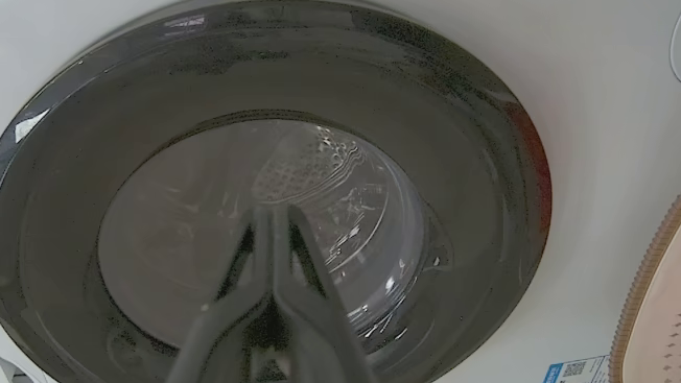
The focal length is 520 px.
Operator: Estimate how far from the lens the point at x=445, y=26 is. Answer in inches. Format: JSON
Robot: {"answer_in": 15.8}
Operator: Between the point at x=376, y=66 and the point at x=438, y=270, what's closest to the camera? Format: JSON
Robot: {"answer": "point at x=376, y=66"}
Operator: Depth to the point at x=499, y=27, please. Answer in inches. Format: JSON
Robot: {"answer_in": 16.3}
